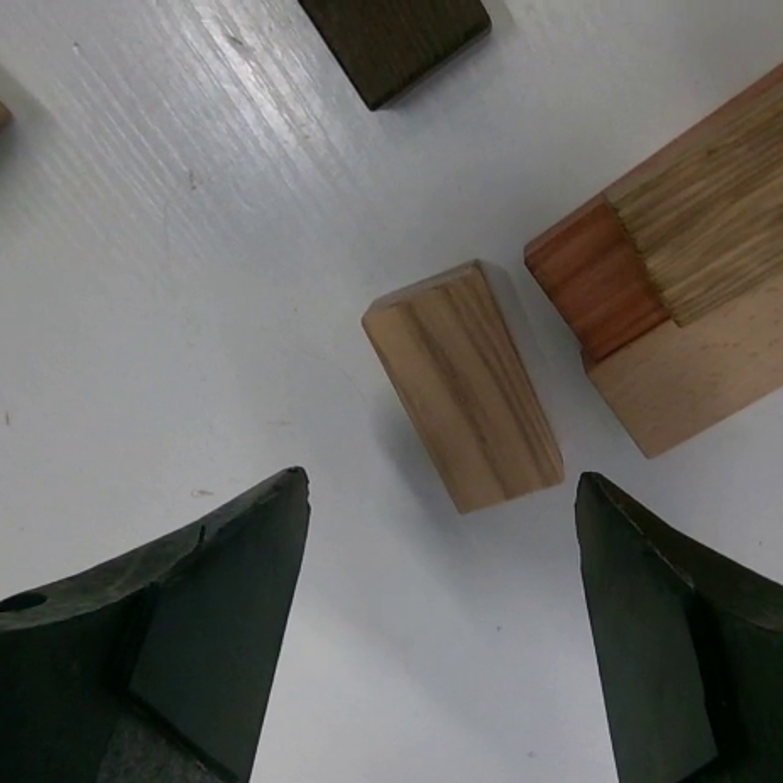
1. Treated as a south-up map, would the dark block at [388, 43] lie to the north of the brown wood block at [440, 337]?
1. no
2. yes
1
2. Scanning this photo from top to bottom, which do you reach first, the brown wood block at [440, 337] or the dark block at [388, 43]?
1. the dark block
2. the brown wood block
1
